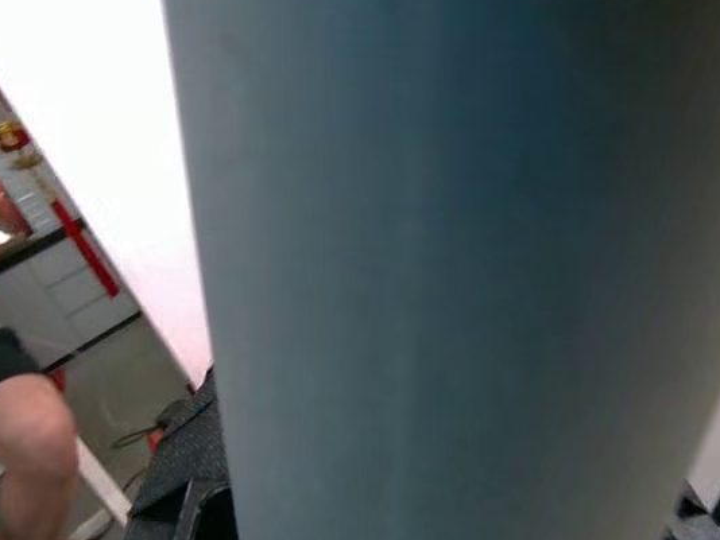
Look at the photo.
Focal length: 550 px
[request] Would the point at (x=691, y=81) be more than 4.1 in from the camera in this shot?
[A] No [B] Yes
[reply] A
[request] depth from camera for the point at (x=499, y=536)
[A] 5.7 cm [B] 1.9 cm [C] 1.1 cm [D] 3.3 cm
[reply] A
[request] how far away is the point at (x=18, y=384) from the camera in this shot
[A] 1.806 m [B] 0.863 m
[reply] B
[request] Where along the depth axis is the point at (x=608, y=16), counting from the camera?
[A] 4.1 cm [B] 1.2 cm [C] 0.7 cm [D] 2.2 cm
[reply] A
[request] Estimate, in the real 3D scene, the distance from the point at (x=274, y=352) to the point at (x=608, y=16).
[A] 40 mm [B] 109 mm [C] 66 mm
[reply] A
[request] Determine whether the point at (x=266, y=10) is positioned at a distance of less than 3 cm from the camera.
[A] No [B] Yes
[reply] A
